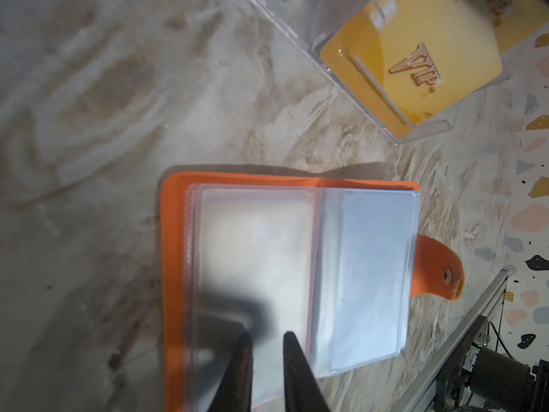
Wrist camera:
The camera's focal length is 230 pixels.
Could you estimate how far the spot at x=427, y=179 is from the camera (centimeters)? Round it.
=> 21 centimeters
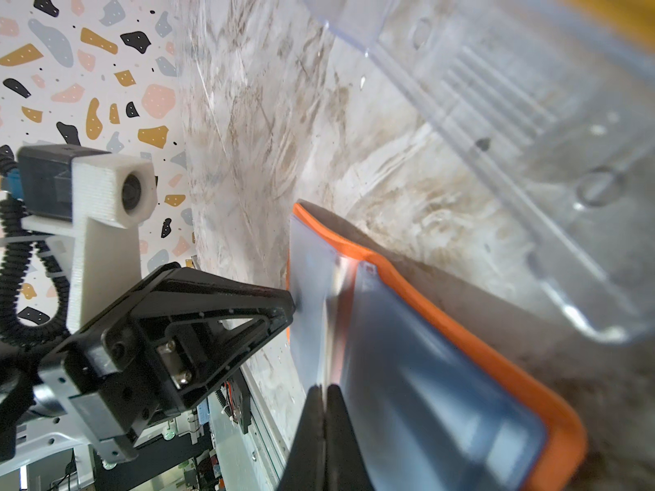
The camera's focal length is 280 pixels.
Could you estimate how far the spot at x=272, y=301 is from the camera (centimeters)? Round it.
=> 16 centimeters
